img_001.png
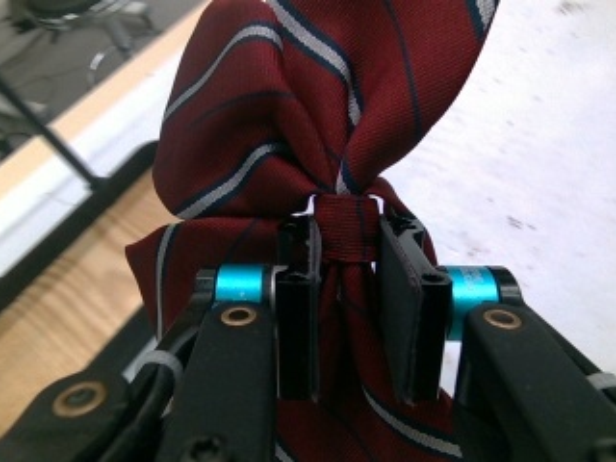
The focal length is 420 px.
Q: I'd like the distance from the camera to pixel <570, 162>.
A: Around 27.2 centimetres.
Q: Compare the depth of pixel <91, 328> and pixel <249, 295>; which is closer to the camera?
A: It looks like pixel <249, 295> is nearer.
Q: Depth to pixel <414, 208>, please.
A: Somewhere near 27.2 centimetres.
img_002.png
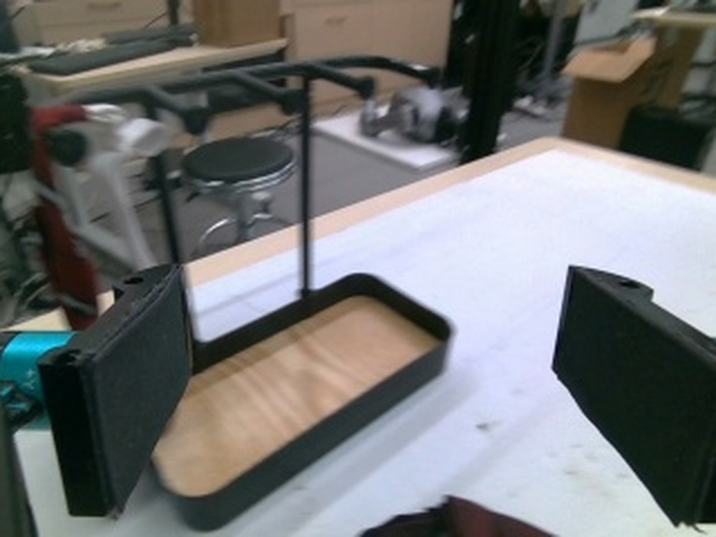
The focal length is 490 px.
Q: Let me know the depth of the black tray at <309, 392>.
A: Depth: 30.2 centimetres.
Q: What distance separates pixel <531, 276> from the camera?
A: Somewhere near 43.7 centimetres.
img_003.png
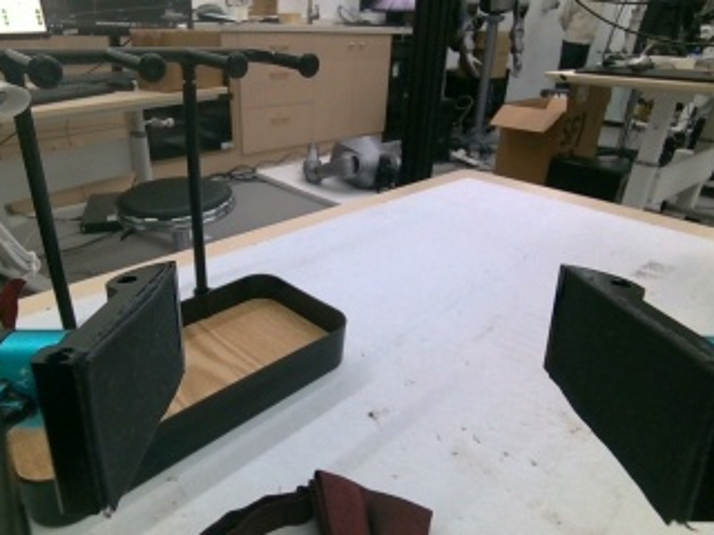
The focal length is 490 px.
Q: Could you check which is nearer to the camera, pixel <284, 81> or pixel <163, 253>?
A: Closer: pixel <163, 253>
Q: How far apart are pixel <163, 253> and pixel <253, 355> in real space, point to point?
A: roughly 176.1 centimetres
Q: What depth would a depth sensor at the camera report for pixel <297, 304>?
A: Roughly 35.5 centimetres from the viewpoint.
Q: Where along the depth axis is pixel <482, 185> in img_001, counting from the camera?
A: About 27.3 centimetres.
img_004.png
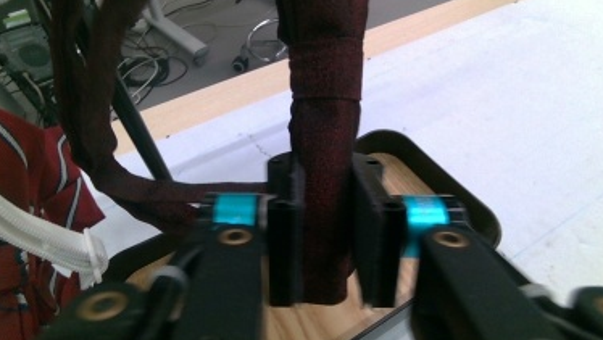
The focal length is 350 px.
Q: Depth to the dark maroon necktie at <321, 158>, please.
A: Estimated at 9.1 centimetres.
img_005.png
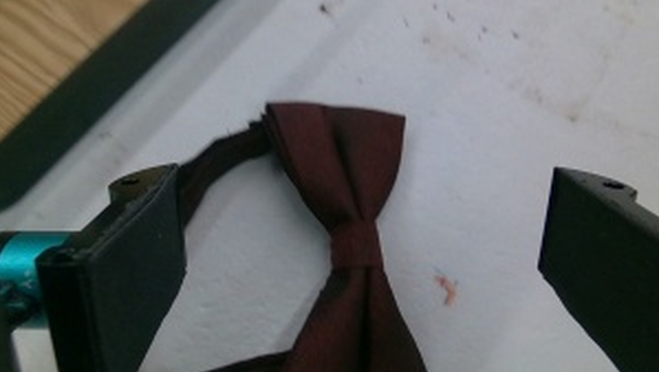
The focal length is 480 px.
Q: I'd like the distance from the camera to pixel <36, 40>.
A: Approximately 20.8 centimetres.
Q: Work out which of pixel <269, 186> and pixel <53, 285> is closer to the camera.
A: Pixel <53, 285> is in front.
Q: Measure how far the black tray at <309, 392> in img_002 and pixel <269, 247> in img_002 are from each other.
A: Approximately 22.2 centimetres.
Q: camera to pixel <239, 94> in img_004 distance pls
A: That's 33.6 centimetres.
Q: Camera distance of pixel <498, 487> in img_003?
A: I'd estimate 24.6 centimetres.
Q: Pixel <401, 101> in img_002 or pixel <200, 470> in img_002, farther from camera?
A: Pixel <401, 101> in img_002, I'd say.
